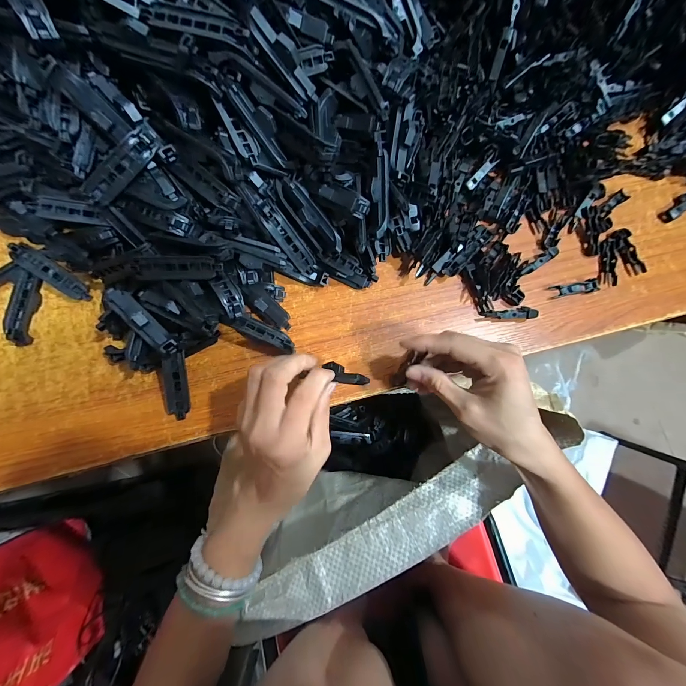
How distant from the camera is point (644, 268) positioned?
1.070 ft

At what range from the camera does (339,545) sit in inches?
11.63

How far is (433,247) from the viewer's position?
11.96 inches

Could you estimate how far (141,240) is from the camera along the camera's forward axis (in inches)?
10.08

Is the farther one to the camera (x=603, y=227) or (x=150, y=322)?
(x=603, y=227)

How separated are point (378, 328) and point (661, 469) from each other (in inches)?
42.93

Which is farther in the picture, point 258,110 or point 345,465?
point 345,465

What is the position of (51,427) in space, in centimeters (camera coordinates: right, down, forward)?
(-26.2, 7.6, 26.4)

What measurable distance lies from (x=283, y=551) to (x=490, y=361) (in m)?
0.351

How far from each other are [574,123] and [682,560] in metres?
1.454

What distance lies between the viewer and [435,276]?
31.2cm

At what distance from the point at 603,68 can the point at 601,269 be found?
0.223m

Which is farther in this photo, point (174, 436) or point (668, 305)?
point (668, 305)

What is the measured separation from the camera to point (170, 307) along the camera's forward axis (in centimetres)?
24.2

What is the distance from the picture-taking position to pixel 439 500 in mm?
306

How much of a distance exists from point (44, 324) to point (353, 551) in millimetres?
371

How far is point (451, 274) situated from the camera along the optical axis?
0.308 metres

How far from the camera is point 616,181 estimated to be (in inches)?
13.99

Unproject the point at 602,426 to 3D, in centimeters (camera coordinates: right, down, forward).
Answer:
(85.1, 27.3, 96.2)

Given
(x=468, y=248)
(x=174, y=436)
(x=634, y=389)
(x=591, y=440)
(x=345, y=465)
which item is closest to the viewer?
(x=174, y=436)

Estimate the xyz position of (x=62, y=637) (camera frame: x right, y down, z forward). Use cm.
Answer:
(-40.3, 42.2, 42.2)

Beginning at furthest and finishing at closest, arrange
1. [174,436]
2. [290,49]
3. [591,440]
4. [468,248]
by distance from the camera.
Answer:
[591,440], [468,248], [174,436], [290,49]

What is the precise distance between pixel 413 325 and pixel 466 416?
4.63 inches
